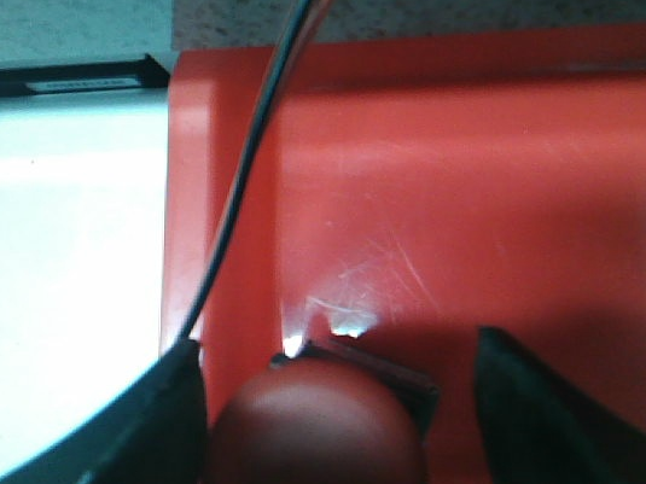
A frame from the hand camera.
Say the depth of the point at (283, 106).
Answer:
Approximately 18.3 centimeters
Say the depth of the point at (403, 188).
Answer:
Approximately 17.6 centimeters
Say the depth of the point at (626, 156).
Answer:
Approximately 16.8 centimeters
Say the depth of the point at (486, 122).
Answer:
Approximately 17.4 centimeters
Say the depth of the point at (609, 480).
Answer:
Approximately 6.7 centimeters
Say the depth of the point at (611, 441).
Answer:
Approximately 7.5 centimeters
